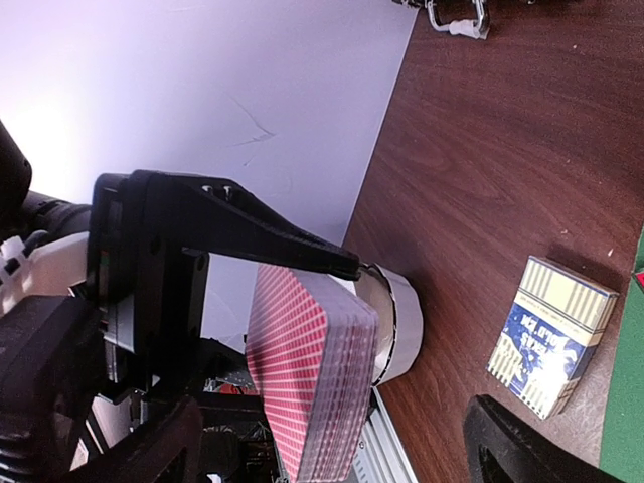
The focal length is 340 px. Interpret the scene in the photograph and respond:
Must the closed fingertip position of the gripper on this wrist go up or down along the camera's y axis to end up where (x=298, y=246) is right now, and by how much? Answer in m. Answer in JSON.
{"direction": "up", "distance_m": 0.052}

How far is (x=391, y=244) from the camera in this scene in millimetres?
412

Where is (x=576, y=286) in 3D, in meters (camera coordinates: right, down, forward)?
(0.148, 0.028, 0.164)

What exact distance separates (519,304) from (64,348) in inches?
9.50

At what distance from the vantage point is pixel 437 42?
13.76 inches

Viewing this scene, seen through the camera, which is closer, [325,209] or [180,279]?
[180,279]

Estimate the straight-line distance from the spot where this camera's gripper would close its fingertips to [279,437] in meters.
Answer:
0.028

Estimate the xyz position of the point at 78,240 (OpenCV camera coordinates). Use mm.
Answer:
(-94, 1, 106)

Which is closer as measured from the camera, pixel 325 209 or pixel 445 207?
pixel 445 207

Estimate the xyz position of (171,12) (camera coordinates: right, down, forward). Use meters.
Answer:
(-0.216, -0.314, 0.368)

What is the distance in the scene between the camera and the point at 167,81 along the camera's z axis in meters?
0.420

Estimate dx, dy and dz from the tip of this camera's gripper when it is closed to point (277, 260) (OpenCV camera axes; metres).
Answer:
(-0.019, -0.047, 0.023)

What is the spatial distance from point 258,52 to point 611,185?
1.476 feet

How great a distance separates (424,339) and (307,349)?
0.892ft

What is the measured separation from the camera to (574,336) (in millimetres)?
160

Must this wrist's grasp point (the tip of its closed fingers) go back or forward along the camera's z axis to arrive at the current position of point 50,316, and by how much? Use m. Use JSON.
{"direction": "back", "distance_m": 0.027}

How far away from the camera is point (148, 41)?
38.1cm

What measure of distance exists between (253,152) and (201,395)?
436 mm

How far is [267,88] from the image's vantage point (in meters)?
0.461

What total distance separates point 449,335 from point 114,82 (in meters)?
0.541

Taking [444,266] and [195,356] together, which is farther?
[444,266]

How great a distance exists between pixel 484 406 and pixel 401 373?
0.280 metres

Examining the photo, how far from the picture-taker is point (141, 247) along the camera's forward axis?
0.355 feet

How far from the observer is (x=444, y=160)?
0.331 metres

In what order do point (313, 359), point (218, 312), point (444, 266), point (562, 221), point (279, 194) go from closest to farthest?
1. point (313, 359)
2. point (562, 221)
3. point (444, 266)
4. point (279, 194)
5. point (218, 312)

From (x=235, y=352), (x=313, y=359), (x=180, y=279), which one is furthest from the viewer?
(x=235, y=352)

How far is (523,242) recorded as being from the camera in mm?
229
